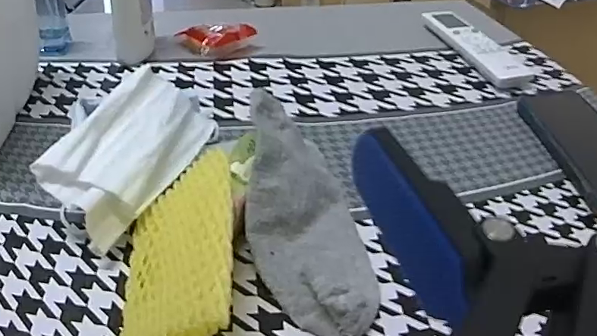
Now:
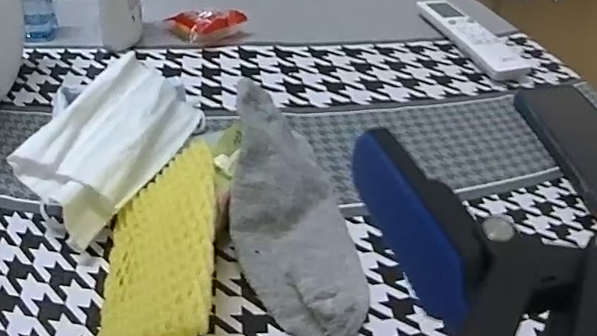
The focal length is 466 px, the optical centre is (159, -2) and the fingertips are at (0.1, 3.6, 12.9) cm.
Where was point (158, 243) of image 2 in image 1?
[179, 245]
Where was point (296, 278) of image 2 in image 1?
[310, 277]
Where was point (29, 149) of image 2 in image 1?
[52, 157]
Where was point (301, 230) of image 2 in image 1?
[313, 232]
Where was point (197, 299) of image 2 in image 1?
[219, 295]
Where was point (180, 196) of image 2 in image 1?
[199, 201]
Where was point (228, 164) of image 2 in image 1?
[243, 171]
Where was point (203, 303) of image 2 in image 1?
[224, 298]
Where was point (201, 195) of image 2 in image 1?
[219, 199]
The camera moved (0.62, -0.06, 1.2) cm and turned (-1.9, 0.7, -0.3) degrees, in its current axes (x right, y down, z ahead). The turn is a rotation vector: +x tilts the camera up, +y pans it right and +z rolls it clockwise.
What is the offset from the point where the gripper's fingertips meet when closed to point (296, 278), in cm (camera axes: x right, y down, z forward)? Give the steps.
Same point in image 1: (310, 277)
Lens distortion: too large to triangulate
Depth by eye ≈ 18.1 cm
Right of the camera ≈ 6.4 cm
Down from the camera ≈ 13.0 cm
Offset = (right, down, depth) − fingertips = (6.4, 13.0, 18.1) − (0.1, 3.6, 12.9) = (6.3, 9.4, 5.2) cm
Would closing now pinch that exact spot? no
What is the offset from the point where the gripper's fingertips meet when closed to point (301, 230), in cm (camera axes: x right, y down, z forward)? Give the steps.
Same point in image 1: (313, 232)
Lens distortion: too large to triangulate
Depth by eye ≈ 22.1 cm
Right of the camera ≈ 7.7 cm
Down from the camera ≈ 12.5 cm
Offset = (right, down, depth) − fingertips = (7.7, 12.5, 22.1) − (0.1, 3.6, 12.9) = (7.6, 8.9, 9.2) cm
Would closing now pinch that exact spot? no
